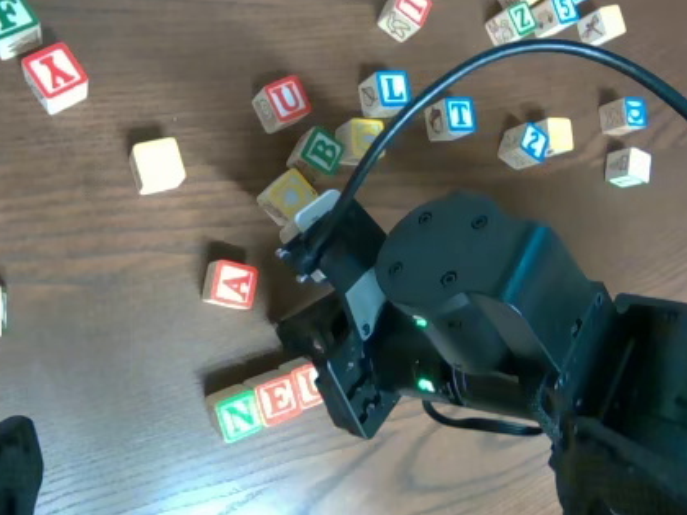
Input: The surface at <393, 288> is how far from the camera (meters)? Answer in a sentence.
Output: The surface at <393, 288> lies at roughly 0.226 m from the camera.
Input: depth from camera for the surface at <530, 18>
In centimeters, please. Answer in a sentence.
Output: The z-distance from the camera to the surface at <530, 18> is 52.5 cm.
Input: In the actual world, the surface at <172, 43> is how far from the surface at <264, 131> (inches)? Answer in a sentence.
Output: As the crow flies, the surface at <172, 43> to the surface at <264, 131> is 3.8 in.
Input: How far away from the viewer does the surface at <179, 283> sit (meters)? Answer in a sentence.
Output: Looking through the camera, the surface at <179, 283> is about 0.383 m away.
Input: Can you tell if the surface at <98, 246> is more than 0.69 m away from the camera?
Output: no
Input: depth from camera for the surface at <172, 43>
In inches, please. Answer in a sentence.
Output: From the viewpoint of this photo, the surface at <172, 43> is 15.5 in away.
